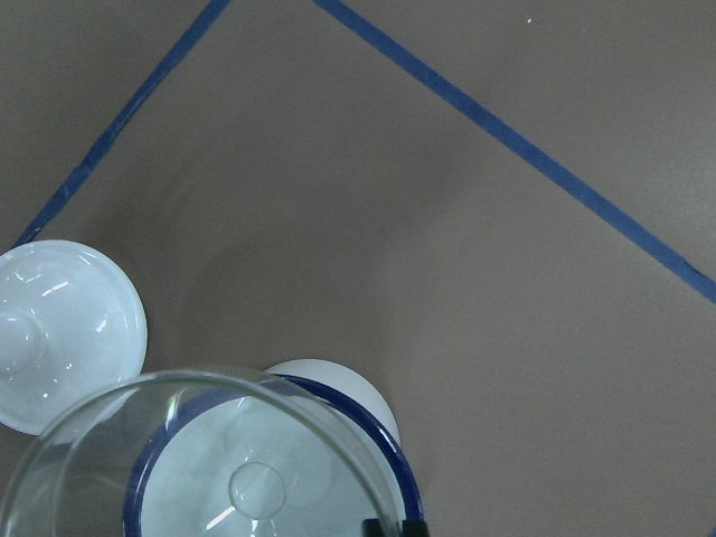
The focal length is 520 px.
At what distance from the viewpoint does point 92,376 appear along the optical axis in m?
0.28

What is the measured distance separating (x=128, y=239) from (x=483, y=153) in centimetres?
20.6

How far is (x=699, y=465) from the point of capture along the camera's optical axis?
0.27m

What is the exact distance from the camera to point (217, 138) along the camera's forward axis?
0.970ft

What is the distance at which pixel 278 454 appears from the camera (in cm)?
18.7

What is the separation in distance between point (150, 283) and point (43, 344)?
0.210ft

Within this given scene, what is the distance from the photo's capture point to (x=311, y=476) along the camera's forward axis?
183mm

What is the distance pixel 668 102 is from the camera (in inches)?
11.09

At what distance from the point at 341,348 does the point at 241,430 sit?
104mm

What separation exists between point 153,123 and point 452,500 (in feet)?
0.88

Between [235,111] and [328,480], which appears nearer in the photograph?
[328,480]

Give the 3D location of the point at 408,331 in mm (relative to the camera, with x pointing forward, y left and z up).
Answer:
(285, -28, -33)

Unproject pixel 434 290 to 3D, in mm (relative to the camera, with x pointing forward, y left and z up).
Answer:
(285, -42, -10)

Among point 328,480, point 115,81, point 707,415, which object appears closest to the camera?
point 328,480

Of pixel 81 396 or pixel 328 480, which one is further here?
pixel 81 396

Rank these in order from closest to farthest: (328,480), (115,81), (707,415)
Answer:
(328,480) → (707,415) → (115,81)

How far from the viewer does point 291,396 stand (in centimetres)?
19.1

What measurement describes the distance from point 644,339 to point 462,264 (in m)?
0.10

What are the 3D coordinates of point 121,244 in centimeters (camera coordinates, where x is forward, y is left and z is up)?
(29.7, 13.5, 1.6)

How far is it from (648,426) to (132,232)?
30.2cm

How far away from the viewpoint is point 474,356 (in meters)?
0.28

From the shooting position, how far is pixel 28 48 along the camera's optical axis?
30.5 centimetres

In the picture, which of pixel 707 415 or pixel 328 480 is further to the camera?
pixel 707 415
